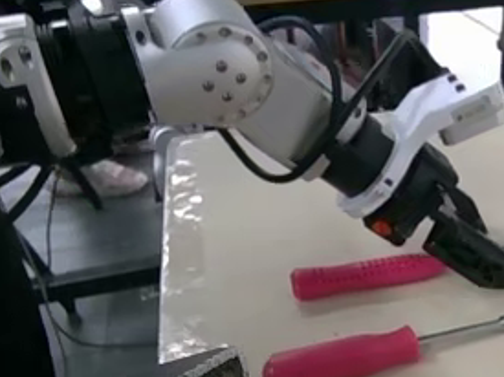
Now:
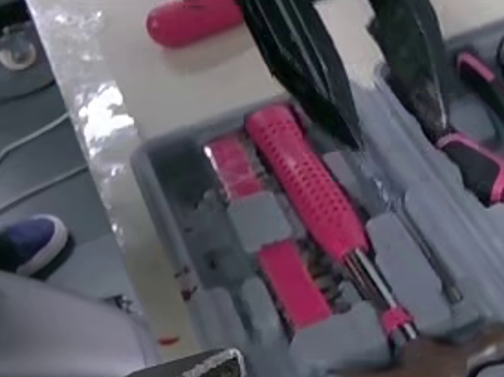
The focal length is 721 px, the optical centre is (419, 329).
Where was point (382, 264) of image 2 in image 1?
out of view
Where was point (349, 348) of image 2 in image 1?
out of view
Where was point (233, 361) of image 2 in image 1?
on the gripper
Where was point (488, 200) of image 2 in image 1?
out of view
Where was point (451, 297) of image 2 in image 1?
out of view
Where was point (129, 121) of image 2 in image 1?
out of view
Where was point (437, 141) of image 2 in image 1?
out of view
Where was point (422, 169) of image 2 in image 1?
out of view
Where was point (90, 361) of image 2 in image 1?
out of view
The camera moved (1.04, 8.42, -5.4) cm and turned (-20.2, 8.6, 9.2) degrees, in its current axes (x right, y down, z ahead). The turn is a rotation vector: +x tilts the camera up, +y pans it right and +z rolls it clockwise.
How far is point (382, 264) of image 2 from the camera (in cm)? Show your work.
Match in image 1: out of view, so can't triangulate
Estimated depth ≈ 30.6 cm
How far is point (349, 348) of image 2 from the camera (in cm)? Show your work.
Match in image 1: out of view, so can't triangulate
Estimated depth ≈ 28.3 cm
